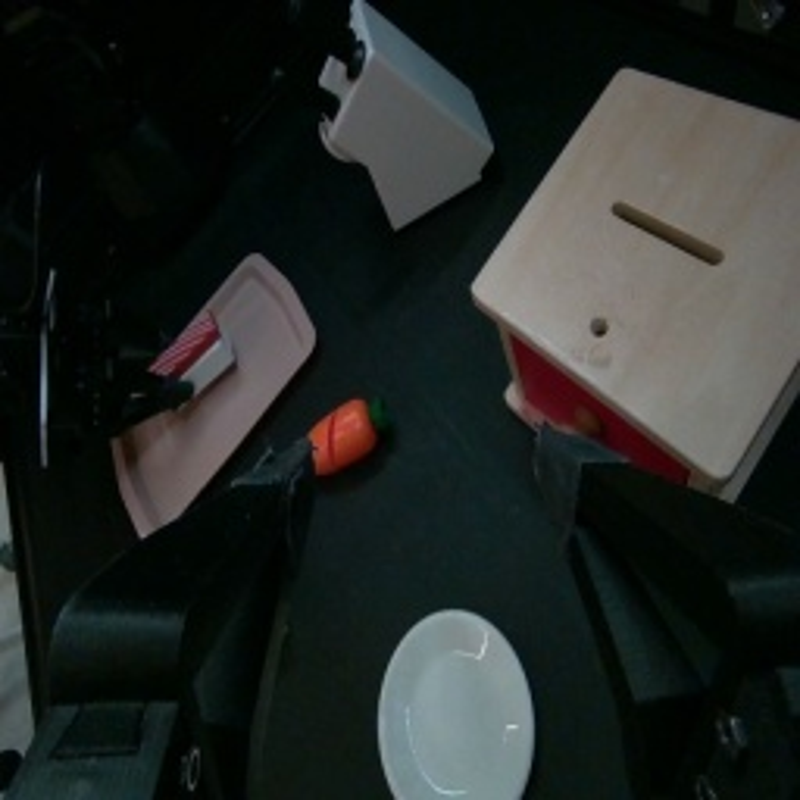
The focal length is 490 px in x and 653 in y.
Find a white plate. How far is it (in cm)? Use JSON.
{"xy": [460, 704], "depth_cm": 33.1}
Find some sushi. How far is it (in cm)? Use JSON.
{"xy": [207, 345], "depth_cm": 51.4}
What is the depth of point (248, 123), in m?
0.696
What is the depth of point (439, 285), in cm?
47.8
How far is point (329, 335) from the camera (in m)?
0.506
